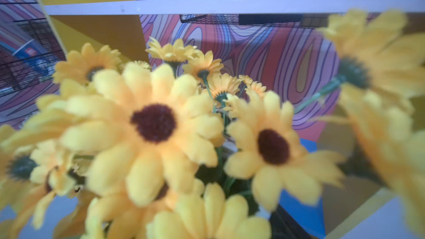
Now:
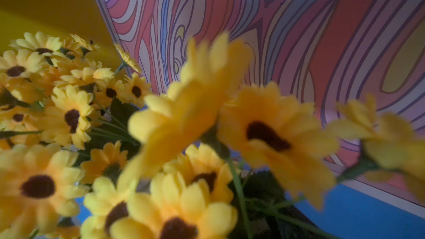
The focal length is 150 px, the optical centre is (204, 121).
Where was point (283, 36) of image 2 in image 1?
[246, 62]
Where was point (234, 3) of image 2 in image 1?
[218, 44]
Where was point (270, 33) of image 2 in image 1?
[239, 61]
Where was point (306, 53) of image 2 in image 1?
[259, 72]
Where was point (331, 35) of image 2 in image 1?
[269, 63]
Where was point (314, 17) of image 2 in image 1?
[260, 53]
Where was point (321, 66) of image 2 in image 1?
[267, 78]
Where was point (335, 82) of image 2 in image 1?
[276, 87]
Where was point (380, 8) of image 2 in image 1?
[286, 51]
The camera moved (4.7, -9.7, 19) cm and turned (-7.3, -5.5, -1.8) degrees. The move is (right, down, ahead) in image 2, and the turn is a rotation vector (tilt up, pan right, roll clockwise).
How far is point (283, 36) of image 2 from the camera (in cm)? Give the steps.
Same point in image 1: (246, 62)
Lens distortion: small, but non-square pixels can throw off triangulation
Estimated depth: about 30.2 cm
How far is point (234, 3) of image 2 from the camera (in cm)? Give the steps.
Same point in image 1: (218, 44)
Lens distortion: small, but non-square pixels can throw off triangulation
Estimated depth: about 31.2 cm
